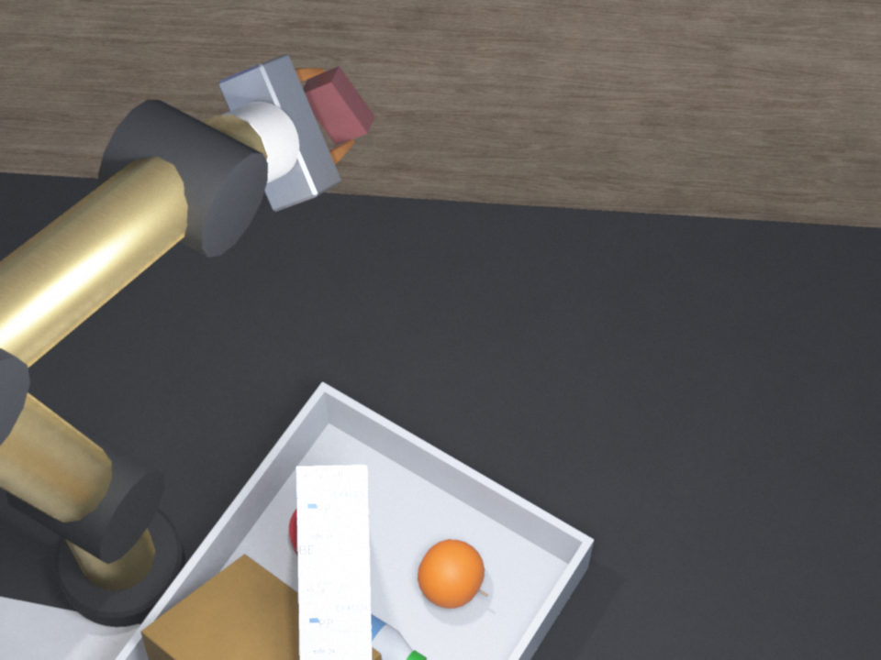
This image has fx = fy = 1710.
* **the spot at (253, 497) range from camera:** 5 feet
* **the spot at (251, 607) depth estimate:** 5 feet
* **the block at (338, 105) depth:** 5 feet
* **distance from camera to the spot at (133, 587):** 5 feet
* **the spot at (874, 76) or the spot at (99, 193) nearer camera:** the spot at (99, 193)
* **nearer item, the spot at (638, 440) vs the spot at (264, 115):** the spot at (264, 115)
